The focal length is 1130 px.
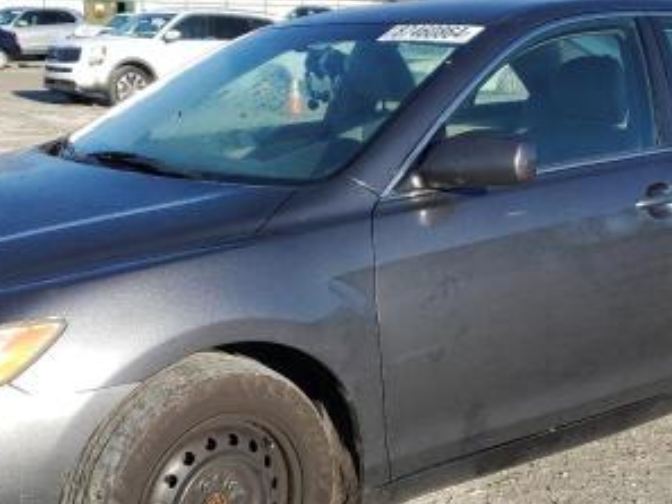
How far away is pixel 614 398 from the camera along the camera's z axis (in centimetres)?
365

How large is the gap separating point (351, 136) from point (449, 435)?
914 millimetres

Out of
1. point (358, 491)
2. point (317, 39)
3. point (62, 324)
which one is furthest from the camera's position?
point (317, 39)

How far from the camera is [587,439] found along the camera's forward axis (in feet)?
12.0

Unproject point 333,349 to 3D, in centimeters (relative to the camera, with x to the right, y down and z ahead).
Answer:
(-1, 26, 296)

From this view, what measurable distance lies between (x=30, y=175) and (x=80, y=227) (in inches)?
30.2

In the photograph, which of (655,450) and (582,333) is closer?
(582,333)

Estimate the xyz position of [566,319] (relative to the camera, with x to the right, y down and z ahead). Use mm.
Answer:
(700, 207, 3434)

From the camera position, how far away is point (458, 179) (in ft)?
10.2

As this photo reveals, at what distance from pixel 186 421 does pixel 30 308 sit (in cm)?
46

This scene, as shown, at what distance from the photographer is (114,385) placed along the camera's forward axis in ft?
8.53

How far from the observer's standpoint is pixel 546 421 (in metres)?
3.48

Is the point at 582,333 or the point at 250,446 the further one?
the point at 582,333

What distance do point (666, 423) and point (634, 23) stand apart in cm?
167

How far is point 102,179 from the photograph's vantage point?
3.44m

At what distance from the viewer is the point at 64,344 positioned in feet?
8.39

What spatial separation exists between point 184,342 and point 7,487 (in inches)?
20.7

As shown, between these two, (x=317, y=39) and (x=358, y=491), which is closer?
(x=358, y=491)

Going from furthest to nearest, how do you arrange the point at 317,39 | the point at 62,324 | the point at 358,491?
the point at 317,39 → the point at 358,491 → the point at 62,324

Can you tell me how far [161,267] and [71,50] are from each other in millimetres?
18478

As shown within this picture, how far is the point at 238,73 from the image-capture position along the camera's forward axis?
4.07 m

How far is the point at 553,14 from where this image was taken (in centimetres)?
373

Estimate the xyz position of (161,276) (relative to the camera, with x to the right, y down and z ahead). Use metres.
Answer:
(-0.42, 0.06, 2.73)
